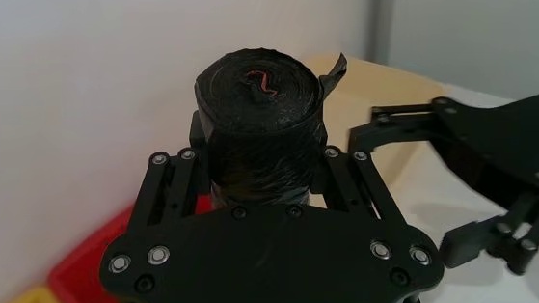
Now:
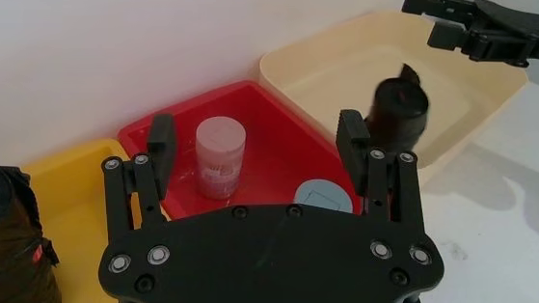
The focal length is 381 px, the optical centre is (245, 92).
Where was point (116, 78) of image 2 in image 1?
[28, 226]
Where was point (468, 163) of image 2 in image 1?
[418, 191]
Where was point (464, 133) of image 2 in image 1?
[408, 161]
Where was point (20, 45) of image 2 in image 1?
out of view
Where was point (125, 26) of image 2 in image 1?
[23, 173]
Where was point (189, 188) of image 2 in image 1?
out of view
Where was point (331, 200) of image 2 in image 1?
hidden
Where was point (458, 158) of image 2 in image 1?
[408, 188]
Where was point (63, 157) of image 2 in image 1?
out of view
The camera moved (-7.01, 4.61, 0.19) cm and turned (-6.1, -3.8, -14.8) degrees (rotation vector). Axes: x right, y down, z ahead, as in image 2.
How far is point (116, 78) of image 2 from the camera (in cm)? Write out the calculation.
Same point in image 1: (28, 226)
Lens distortion: small
Corrected for the turn = (28, 226) rotated by (6.1, 3.8, 14.8) degrees = (44, 126)
Parallax in x = 44 - 116 = -72 px
Pixels from centre = 44 - 245 = -201 px
Depth = (focal length × move right - pixels from centre × move ahead) / parallax = (381 × (-7.01) - (-201) × 0.19) / (-72) = (-2670.81 - (-38.19)) / (-72) = -2632.62 / (-72) = 36.6 cm
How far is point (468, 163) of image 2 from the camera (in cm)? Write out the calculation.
Same point in image 1: (418, 191)
Lens distortion: small
Corrected for the turn = (418, 191) rotated by (6.1, 3.8, 14.8) degrees = (417, 195)
Parallax in x = 417 - 468 = -51 px
Pixels from centre = 417 - 245 = 172 px
Depth = (focal length × move right - pixels from centre × move ahead) / parallax = (381 × (-7.01) - 172 × 0.19) / (-51) = (-2670.81 - 32.68) / (-51) = -2703.49 / (-51) = 53.0 cm
